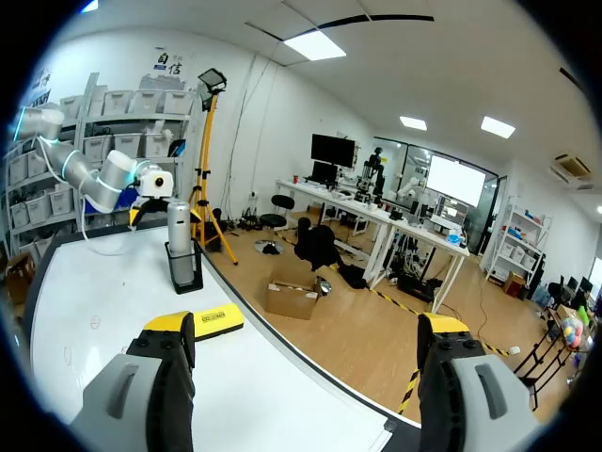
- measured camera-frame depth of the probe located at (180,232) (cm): 33.0
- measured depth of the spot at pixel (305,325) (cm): 132.6
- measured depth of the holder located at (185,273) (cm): 36.4
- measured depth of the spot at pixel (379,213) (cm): 187.8
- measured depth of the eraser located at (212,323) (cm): 29.3
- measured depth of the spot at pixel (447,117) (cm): 260.3
